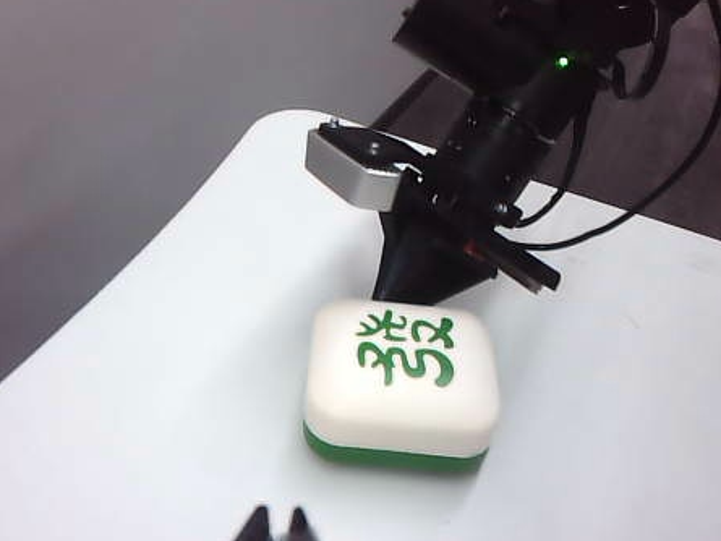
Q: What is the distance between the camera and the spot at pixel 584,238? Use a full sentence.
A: The estimated depth of the spot at pixel 584,238 from the camera is 22.0 inches.
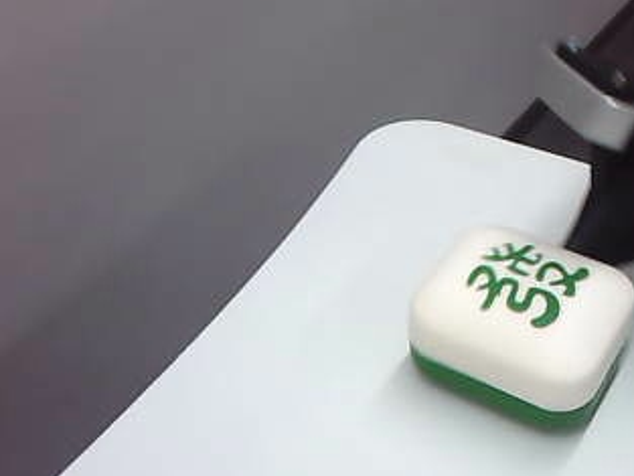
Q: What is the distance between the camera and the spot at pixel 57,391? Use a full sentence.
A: The estimated depth of the spot at pixel 57,391 from the camera is 39.2 inches.
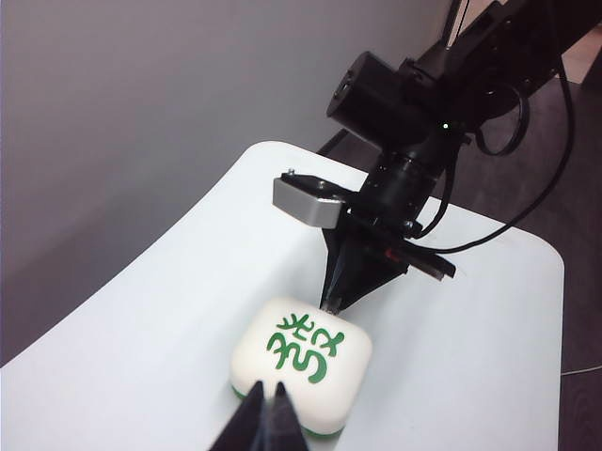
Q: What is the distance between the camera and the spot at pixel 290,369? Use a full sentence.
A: The estimated depth of the spot at pixel 290,369 from the camera is 12.5 inches.
